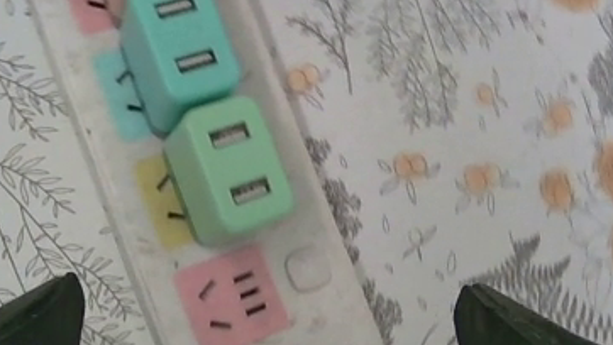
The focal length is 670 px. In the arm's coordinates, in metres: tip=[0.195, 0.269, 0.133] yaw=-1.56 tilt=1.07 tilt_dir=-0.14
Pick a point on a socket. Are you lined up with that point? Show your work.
Socket: at (232, 305)
Spot straight below the gripper: (202, 310)
Error right in the image ≈ 0.011 m
Error up in the image ≈ 0.002 m
Image right, in the arm's axes = (cos(yaw), sin(yaw)) = (cos(-1.56), sin(-1.56)) = (0.011, -1.000)
Image up, in the arm's axes = (-sin(yaw), cos(yaw)) = (1.000, 0.011)
Move = error right × image right + error up × image up = 0.011 × (0.011, -1.000) + 0.002 × (1.000, 0.011) = (0.002, -0.011) m
Goal = tip + move = (0.195, 0.269) + (0.002, -0.011) = (0.197, 0.258) m
Distance to move = √(0.002² + (-0.011)²) = 0.011 m
Lined up (within 0.02 m)? 0.011 < 0.02, so yes
